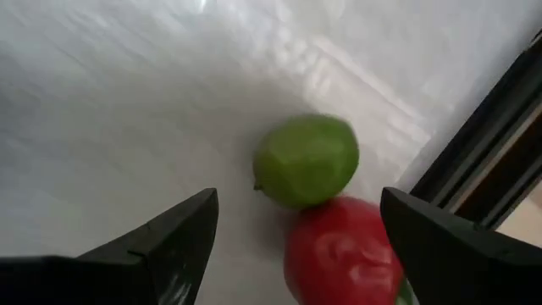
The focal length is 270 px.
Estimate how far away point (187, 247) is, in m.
0.077
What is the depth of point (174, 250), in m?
0.070
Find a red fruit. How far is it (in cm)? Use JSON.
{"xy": [344, 253], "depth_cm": 12.6}
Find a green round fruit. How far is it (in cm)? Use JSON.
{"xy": [306, 161], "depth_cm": 13.0}
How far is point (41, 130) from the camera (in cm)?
13.0
